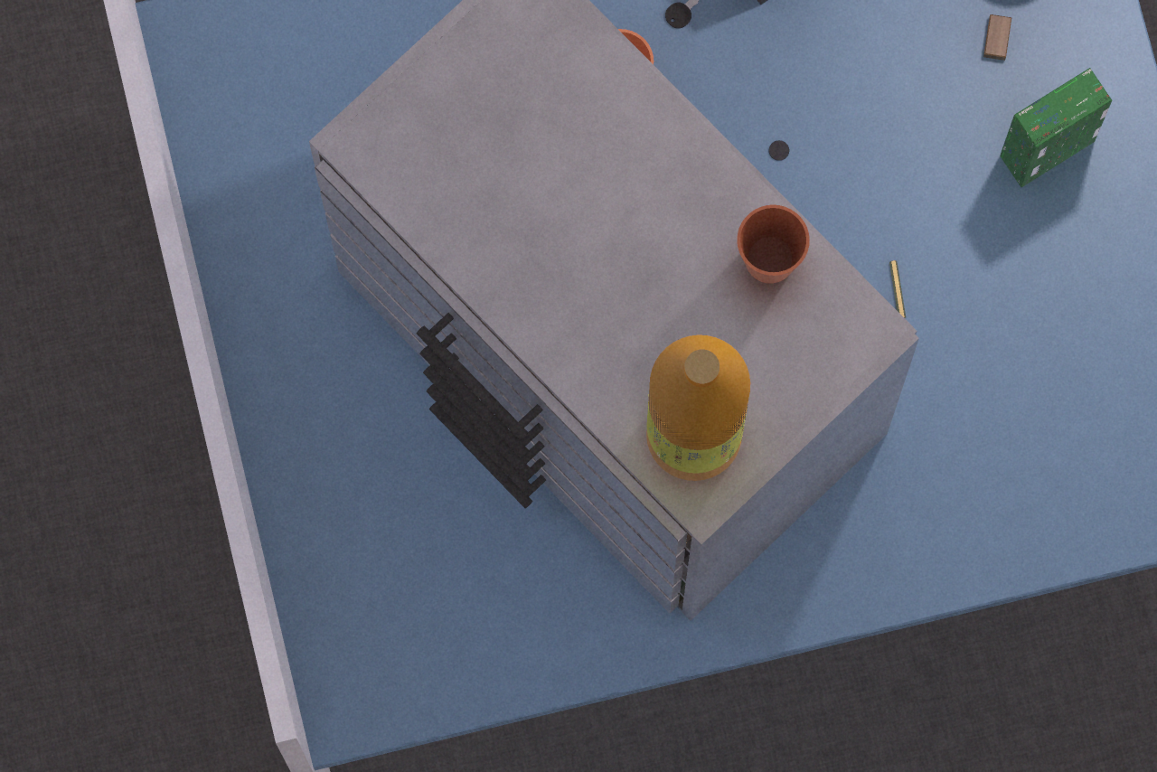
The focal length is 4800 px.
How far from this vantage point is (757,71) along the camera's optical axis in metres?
4.965

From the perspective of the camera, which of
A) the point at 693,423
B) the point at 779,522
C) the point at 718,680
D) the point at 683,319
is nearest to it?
the point at 693,423

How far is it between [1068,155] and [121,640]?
1.285m

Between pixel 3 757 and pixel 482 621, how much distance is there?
2.798ft

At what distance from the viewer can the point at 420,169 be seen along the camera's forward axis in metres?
4.454

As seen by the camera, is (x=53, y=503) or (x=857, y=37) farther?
(x=53, y=503)

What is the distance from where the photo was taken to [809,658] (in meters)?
5.491

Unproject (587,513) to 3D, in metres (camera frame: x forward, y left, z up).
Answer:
(4.766, -0.009, -0.126)

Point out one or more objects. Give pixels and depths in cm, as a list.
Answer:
- bottle [697, 407]: 414.0 cm
- coin [778, 150]: 494.6 cm

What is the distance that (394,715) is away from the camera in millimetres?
4835

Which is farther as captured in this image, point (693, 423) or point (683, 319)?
point (683, 319)

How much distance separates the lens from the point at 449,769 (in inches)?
215.24

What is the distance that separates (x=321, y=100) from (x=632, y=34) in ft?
1.094

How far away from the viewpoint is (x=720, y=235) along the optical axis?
14.571 feet

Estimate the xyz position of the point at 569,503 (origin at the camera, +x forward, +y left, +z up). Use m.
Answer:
(4.826, 0.010, -0.119)

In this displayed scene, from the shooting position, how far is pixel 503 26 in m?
4.480

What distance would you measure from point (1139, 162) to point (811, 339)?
664mm

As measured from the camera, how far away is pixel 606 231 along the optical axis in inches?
174.88
